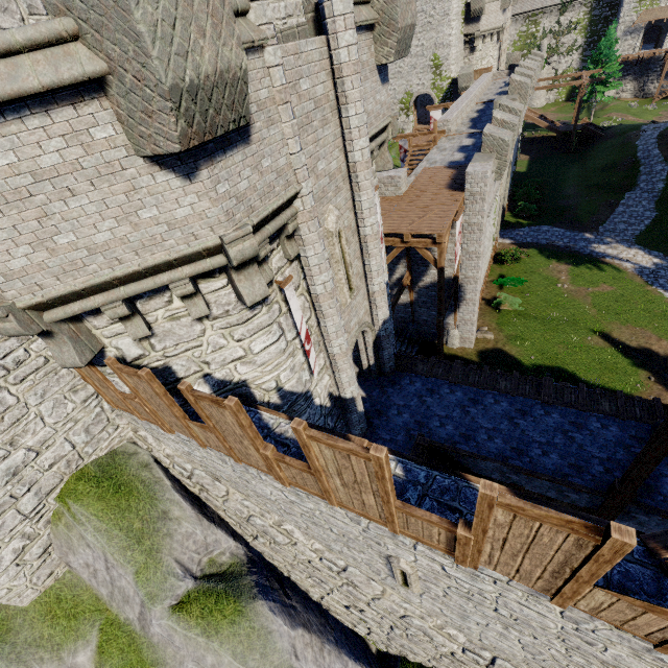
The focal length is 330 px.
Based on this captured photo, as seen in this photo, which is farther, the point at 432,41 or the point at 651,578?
the point at 432,41

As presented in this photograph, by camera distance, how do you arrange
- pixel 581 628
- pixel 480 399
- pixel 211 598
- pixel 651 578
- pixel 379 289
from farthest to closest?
1. pixel 480 399
2. pixel 379 289
3. pixel 211 598
4. pixel 581 628
5. pixel 651 578

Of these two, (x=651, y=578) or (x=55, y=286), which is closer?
(x=651, y=578)

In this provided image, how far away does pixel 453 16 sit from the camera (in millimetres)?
34406

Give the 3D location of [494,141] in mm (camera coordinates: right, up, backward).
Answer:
(7510, 9027, -15656)

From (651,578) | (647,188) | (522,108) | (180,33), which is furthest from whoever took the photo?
(647,188)

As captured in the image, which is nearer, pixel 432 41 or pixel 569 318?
pixel 569 318

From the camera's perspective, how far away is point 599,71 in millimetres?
41062

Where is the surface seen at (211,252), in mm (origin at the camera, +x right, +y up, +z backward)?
(-1889, 1262, -5145)

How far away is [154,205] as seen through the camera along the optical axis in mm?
4477

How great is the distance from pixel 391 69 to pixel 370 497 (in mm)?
48907

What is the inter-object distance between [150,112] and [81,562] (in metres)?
9.47

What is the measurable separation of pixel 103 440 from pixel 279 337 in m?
5.29

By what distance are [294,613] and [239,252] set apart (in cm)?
960

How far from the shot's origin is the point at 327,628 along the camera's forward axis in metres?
9.79

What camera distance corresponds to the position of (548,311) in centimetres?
2275

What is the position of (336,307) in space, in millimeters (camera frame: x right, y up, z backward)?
(64, 651, -8172)

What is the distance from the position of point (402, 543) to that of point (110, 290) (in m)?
5.95

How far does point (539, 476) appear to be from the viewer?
9.48m

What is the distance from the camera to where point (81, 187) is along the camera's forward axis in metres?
4.12

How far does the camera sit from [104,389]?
24.4 feet

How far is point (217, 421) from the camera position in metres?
5.25

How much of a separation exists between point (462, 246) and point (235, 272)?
1477 cm
